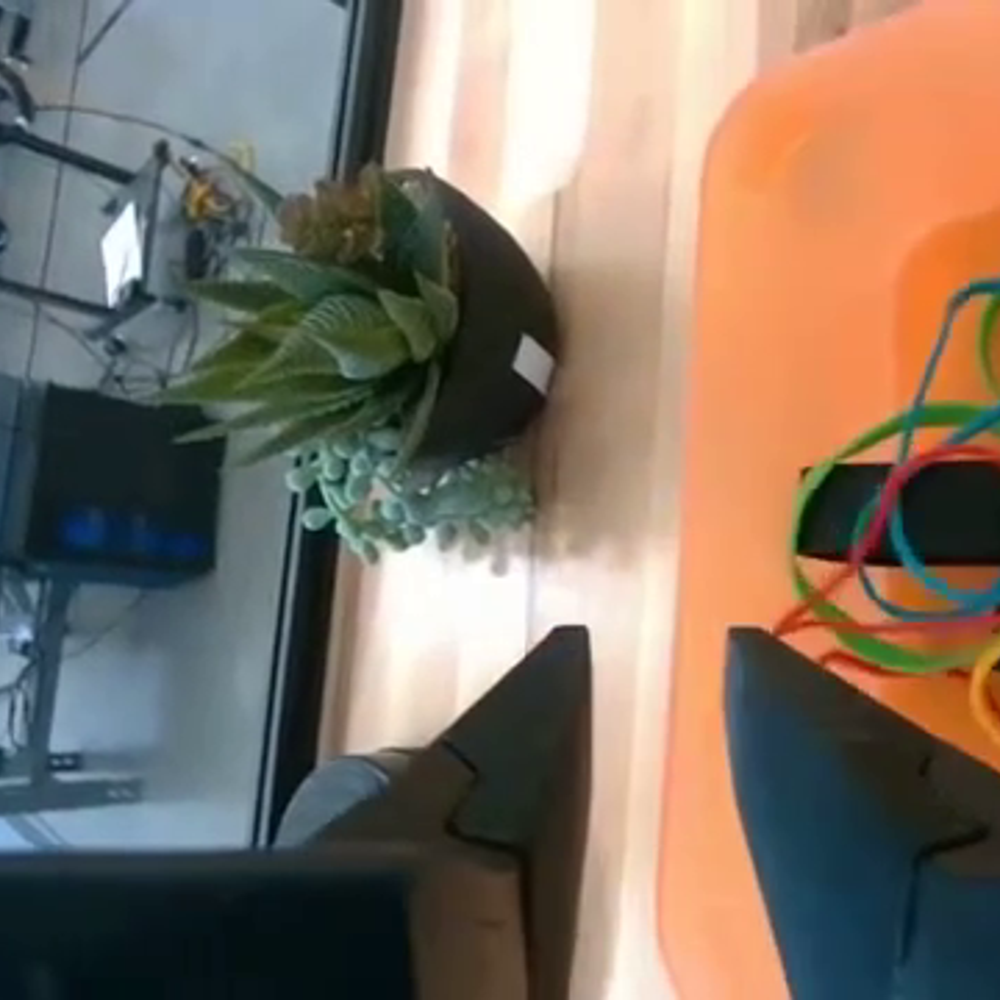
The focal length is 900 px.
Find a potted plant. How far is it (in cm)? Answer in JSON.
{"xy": [381, 362], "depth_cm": 24.4}
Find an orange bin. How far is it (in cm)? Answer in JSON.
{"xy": [973, 140], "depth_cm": 18.9}
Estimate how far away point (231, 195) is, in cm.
272.4
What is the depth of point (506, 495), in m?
0.310
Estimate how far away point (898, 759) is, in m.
0.071
